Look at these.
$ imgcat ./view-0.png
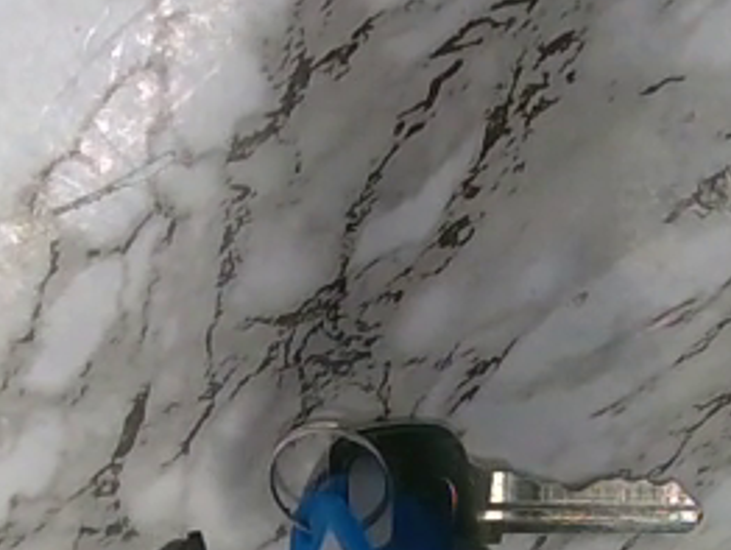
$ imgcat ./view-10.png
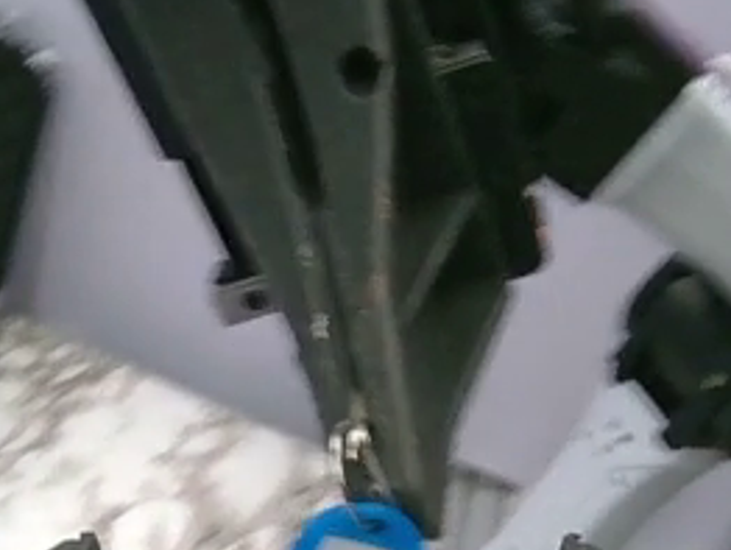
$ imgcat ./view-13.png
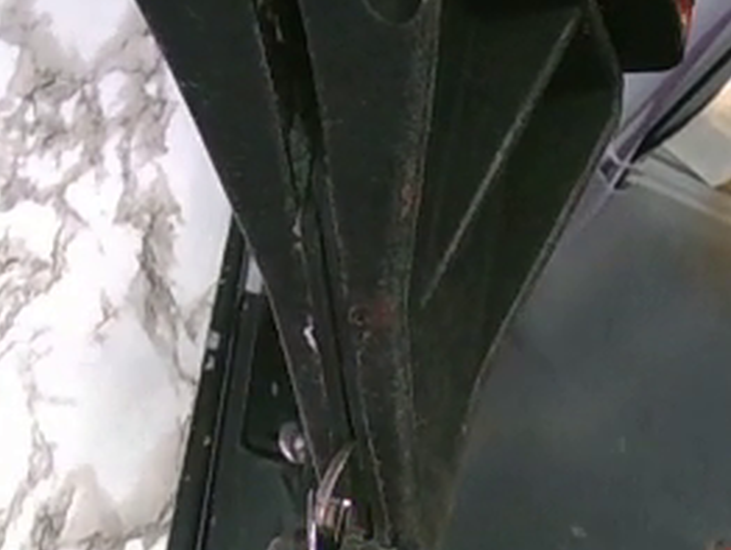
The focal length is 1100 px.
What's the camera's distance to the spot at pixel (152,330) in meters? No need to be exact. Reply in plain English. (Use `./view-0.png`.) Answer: The depth of the spot at pixel (152,330) is 0.15 m.
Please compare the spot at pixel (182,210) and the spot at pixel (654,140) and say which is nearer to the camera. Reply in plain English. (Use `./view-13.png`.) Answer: Of the spot at pixel (182,210) and the spot at pixel (654,140), the lower depth value goes to the spot at pixel (182,210).
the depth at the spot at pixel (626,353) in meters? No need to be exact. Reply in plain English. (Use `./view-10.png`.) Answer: Looking through the camera, the spot at pixel (626,353) is about 0.56 m away.
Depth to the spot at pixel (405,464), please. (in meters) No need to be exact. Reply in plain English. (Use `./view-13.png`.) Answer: The estimated depth of the spot at pixel (405,464) from the camera is 0.15 m.
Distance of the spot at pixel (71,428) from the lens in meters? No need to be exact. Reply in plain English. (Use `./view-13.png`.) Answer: The distance between the lens and the spot at pixel (71,428) is 0.58 m.
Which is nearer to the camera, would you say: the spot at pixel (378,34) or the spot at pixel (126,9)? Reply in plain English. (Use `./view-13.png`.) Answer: Comparing how far the spot at pixel (378,34) and the spot at pixel (126,9) are from the camera, the nearer is the spot at pixel (378,34).
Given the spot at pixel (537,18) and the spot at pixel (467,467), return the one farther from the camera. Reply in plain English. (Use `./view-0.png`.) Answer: Of the spot at pixel (537,18) and the spot at pixel (467,467), the one farther from the camera is the spot at pixel (467,467).
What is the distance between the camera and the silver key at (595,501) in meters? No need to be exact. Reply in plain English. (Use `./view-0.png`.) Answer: The distance from the camera to the silver key at (595,501) is 0.15 m.
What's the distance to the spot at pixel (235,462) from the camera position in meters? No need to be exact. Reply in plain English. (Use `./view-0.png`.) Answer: The image puts the spot at pixel (235,462) at a depth of 0.16 m.
